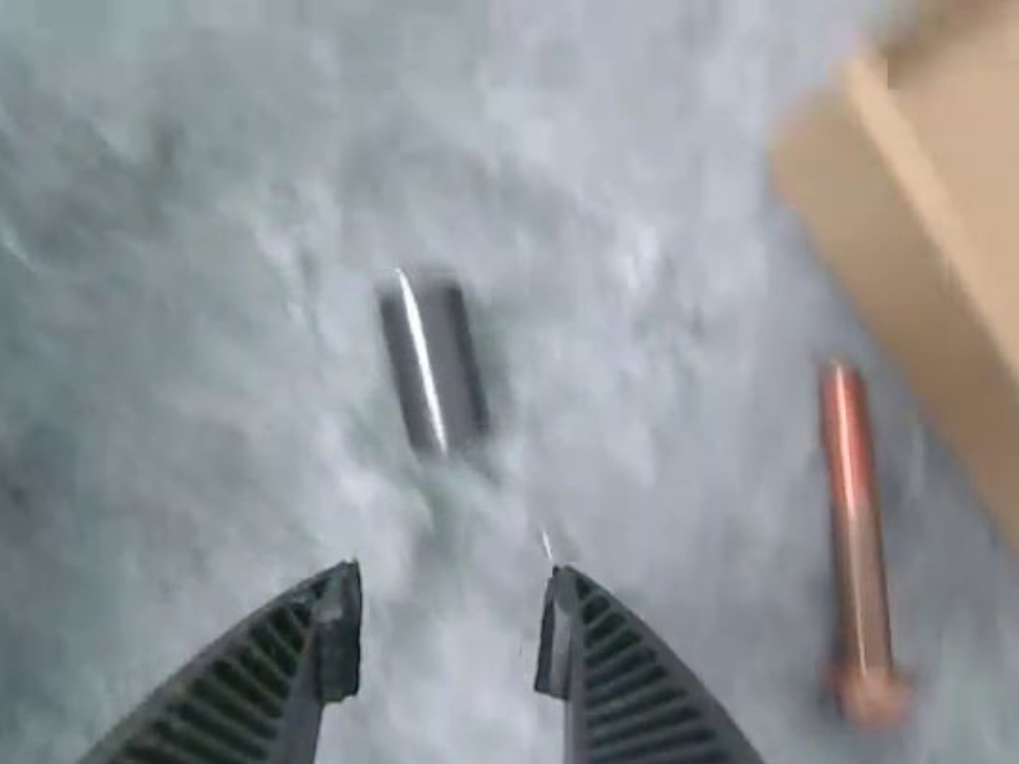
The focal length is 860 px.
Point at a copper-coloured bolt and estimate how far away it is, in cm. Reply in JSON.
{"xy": [873, 694], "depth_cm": 18.9}
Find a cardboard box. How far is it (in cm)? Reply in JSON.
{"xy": [907, 168], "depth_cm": 16.0}
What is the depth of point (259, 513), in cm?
19.8
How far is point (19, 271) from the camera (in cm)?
19.6
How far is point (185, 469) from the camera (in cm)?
19.8
